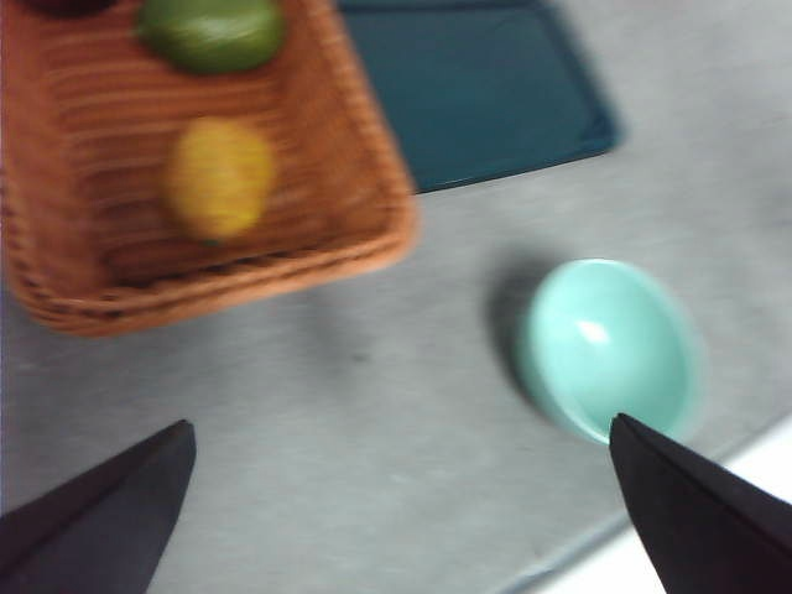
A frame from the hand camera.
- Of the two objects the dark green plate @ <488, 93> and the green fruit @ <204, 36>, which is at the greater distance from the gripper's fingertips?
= dark green plate
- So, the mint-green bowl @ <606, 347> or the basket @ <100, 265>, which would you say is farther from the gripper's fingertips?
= mint-green bowl
